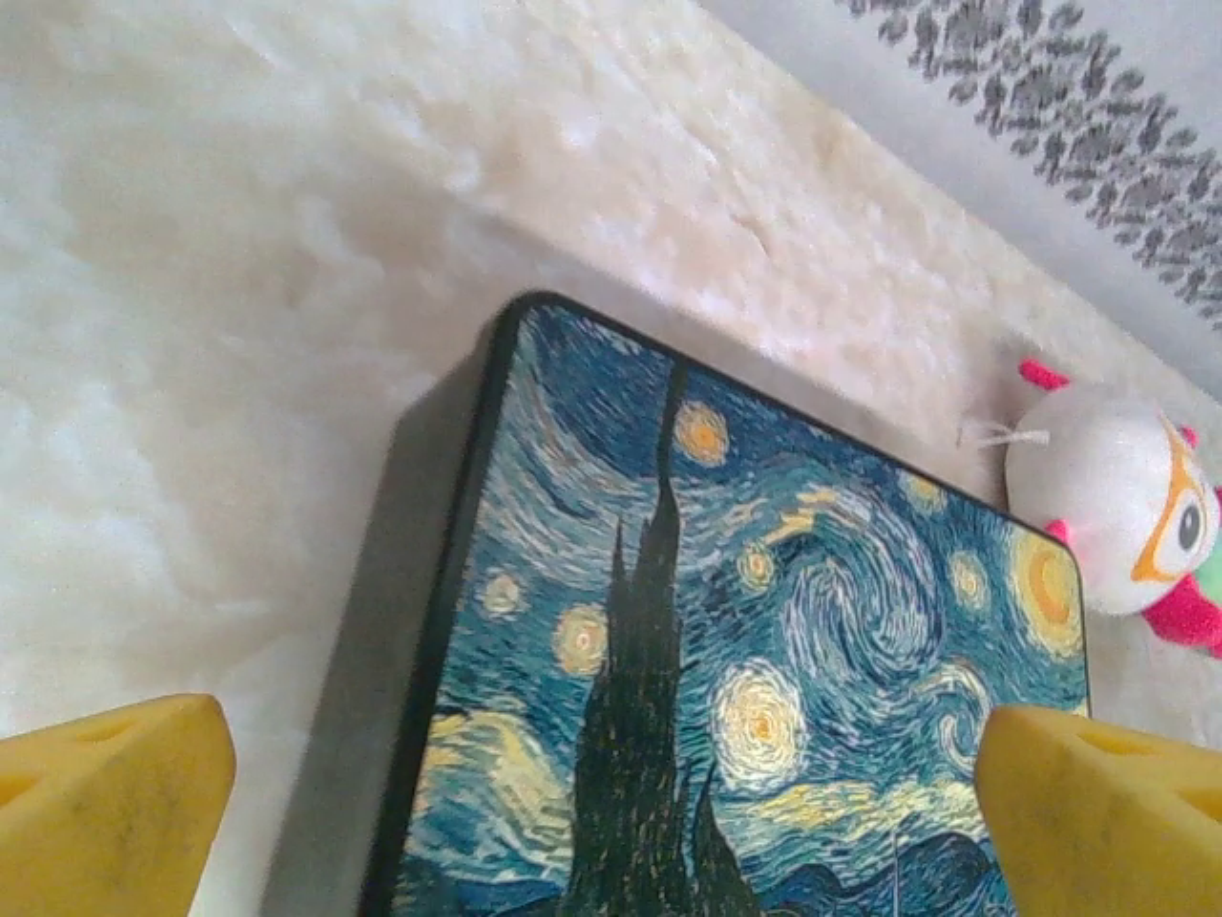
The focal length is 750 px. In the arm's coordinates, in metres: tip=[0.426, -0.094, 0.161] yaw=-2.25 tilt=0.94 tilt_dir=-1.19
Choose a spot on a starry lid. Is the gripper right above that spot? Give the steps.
Starry lid: pixel (764, 650)
Where the gripper would land: (424, 729)
Offset right in the image ≈ 0.086 m
Offset up in the image ≈ 0.019 m
Image right, in the arm's axes = (cos(yaw), sin(yaw)) = (cos(-2.25), sin(-2.25)) = (-0.628, -0.778)
Image up, in the arm's axes = (-sin(yaw), cos(yaw)) = (0.778, -0.628)
Move = offset right · image right + offset up · image up = 0.086 · (-0.628, -0.778) + 0.019 · (0.778, -0.628) = (-0.039, -0.079) m
Goal = tip + move = (0.426, -0.094) + (-0.039, -0.079) = (0.387, -0.173) m
Distance to move = √((-0.039)² + (-0.079)²) = 0.088 m
Lined up (within 0.02 m)? 0.088 ≥ 0.02, so no
